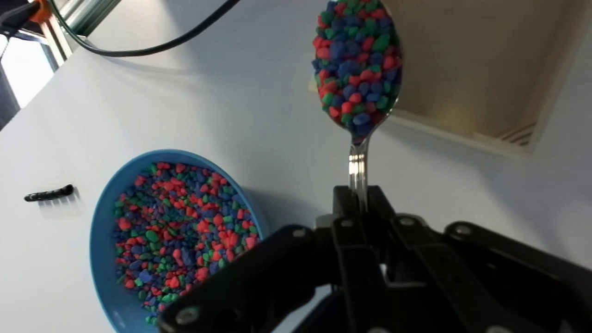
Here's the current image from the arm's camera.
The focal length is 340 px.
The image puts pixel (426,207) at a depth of twenty-six centimetres.
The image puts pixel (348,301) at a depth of eight centimetres.
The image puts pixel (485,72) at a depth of twenty-four centimetres.
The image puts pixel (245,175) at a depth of thirty-one centimetres.
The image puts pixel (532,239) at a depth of twenty-three centimetres.
